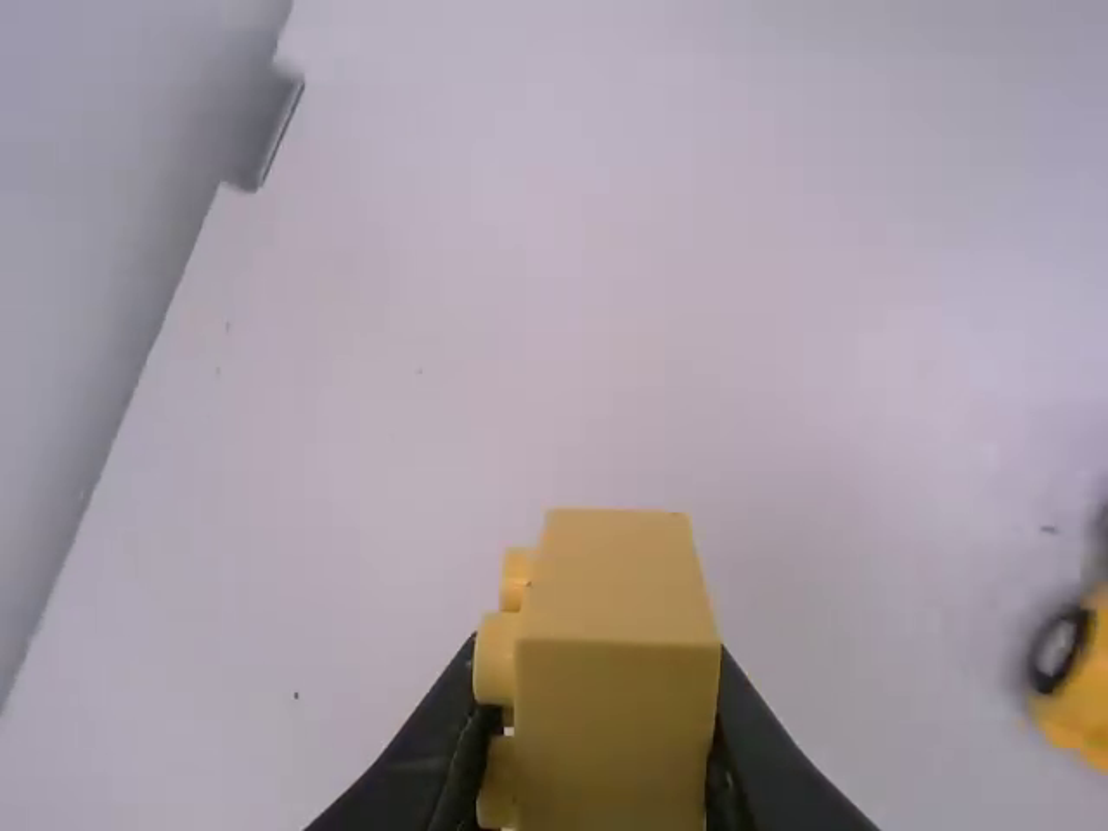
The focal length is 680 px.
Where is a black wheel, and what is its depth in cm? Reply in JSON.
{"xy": [1060, 641], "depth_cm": 18.9}
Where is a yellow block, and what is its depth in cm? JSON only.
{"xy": [598, 653], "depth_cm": 6.7}
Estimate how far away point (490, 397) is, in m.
0.282
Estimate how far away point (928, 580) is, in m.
0.215
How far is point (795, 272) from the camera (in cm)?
24.0
